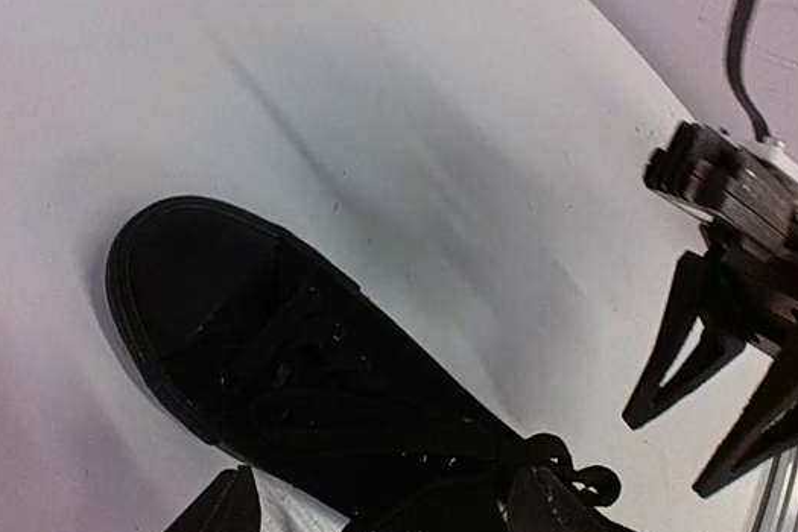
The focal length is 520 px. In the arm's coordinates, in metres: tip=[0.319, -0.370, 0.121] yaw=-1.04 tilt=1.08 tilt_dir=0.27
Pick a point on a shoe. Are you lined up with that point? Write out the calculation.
Shoe: at (250, 336)
Where the gripper would land, going straight down: (263, 504)
Gap right in the picture ~ -0.019 m
Gap up in the picture ~ 0.054 m
Picture right, in the arm's axes = (cos(yaw), sin(yaw)) = (cos(-1.04), sin(-1.04)) = (0.506, -0.862)
Picture up, in the arm's axes = (-sin(yaw), cos(yaw)) = (0.862, 0.506)
Move = gap right * picture right + gap up * picture up = -0.019 * (0.506, -0.862) + 0.054 * (0.862, 0.506) = (0.037, 0.044) m
Goal = tip + move = (0.319, -0.370) + (0.037, 0.044) = (0.356, -0.326) m
Distance to move = sqrt(0.037**2 + 0.044**2) = 0.057 m
Lined up (within 0.02 m)? 0.057 >= 0.02, so no
